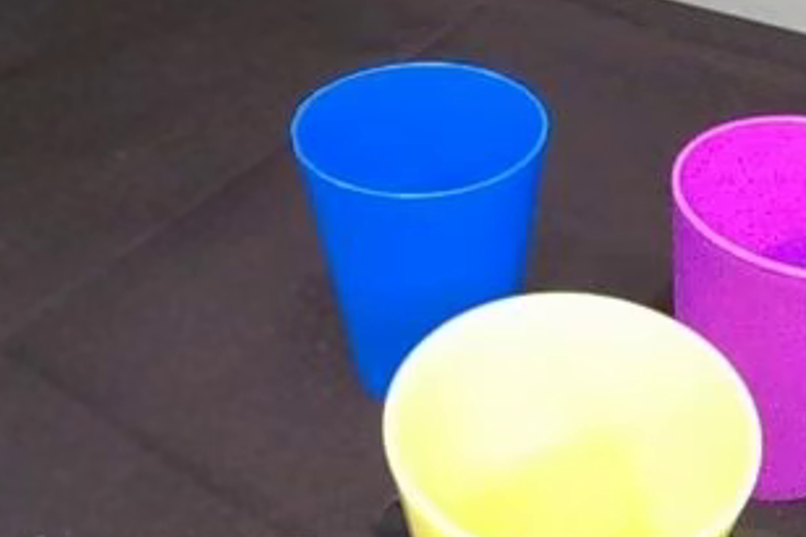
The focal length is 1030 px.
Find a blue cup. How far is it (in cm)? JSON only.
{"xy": [422, 150], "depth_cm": 29.5}
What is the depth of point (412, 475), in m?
0.175
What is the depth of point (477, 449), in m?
0.209
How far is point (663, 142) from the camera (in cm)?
39.7
